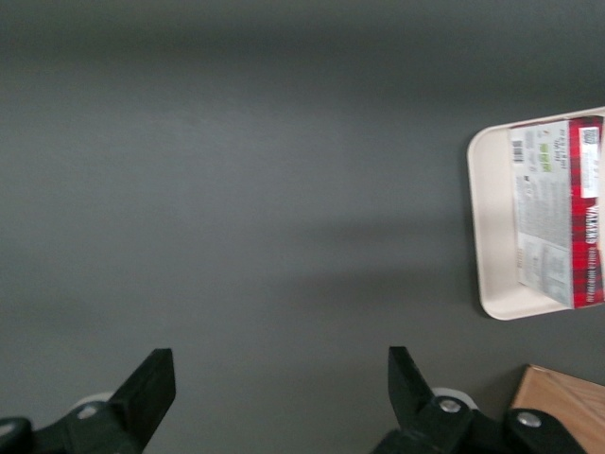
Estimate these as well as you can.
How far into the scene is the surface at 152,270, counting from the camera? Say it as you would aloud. Nineteen inches
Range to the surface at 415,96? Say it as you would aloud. Eighteen inches
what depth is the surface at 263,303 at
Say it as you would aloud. Twenty inches
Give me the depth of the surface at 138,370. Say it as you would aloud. Five inches
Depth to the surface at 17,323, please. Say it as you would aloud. Twenty inches
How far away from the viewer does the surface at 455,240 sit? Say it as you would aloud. Twenty inches
